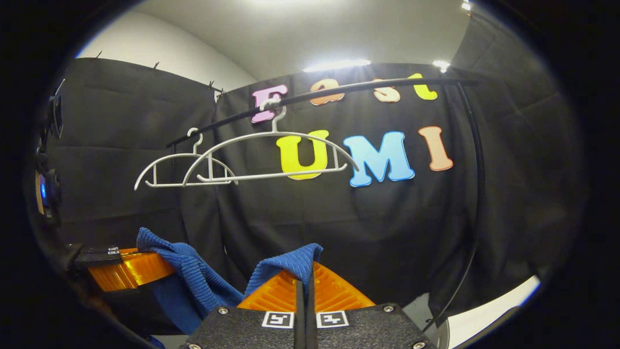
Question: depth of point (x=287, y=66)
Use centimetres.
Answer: 255.8 cm

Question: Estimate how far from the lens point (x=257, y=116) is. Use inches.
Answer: 48.0 in

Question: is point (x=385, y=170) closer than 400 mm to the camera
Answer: No

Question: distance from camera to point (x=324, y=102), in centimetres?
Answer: 114.0 cm

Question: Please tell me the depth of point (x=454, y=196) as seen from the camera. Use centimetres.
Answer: 85.5 cm

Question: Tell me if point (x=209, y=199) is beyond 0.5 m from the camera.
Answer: Yes

